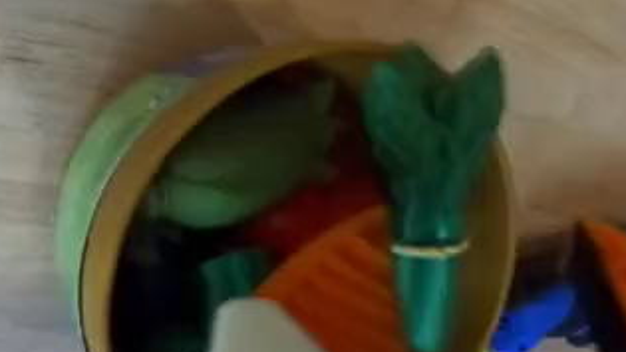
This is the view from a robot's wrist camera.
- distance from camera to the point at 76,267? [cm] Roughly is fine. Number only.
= 21
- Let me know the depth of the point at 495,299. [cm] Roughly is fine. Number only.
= 25
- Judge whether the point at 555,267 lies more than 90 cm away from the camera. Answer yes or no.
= No.
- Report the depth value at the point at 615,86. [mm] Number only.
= 418
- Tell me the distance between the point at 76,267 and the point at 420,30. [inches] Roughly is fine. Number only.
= 8
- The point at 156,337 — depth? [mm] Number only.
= 212
